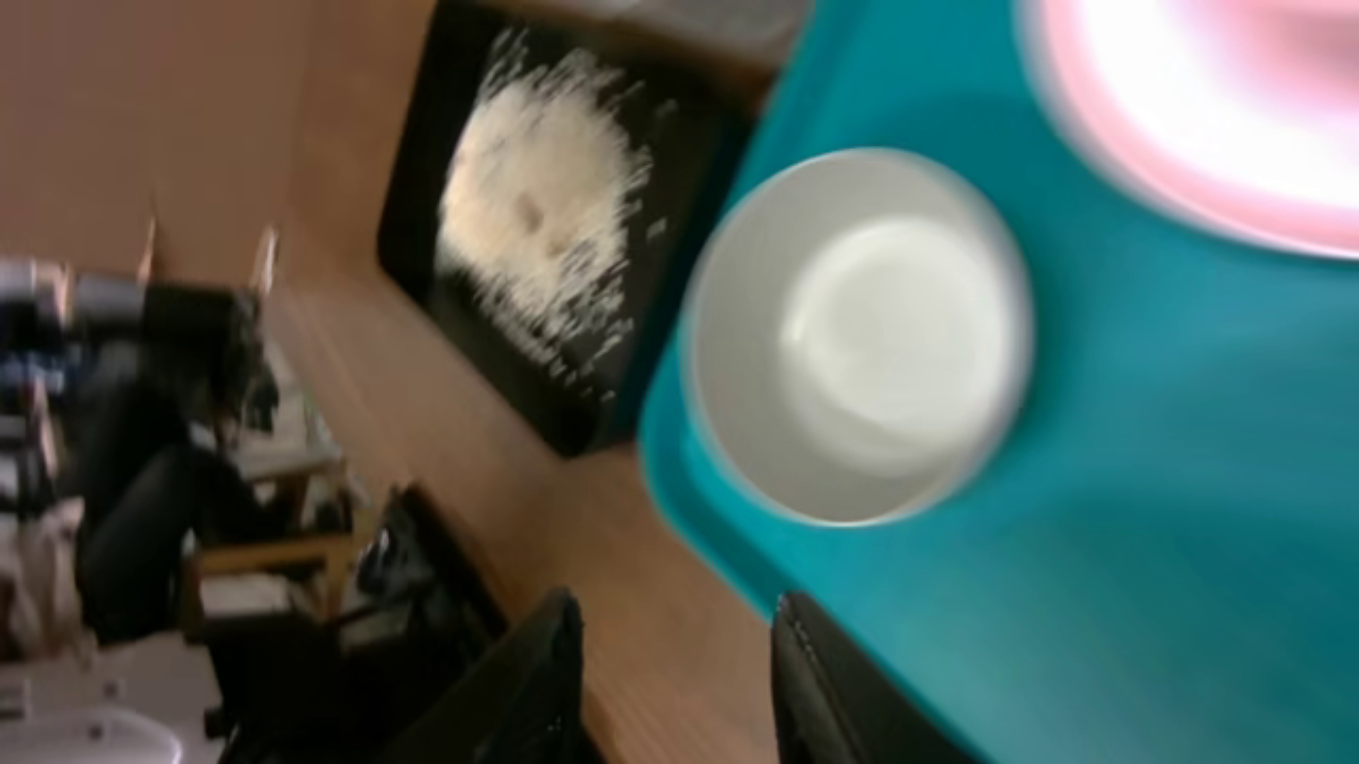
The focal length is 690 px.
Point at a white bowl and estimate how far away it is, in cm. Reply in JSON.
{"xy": [856, 374], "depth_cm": 26.0}
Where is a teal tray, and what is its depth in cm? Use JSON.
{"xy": [1107, 608], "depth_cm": 20.6}
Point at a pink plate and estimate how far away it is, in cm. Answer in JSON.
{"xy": [1200, 88], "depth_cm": 18.6}
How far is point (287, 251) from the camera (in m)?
0.718
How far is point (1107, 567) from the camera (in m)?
0.207
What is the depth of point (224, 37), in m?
0.649
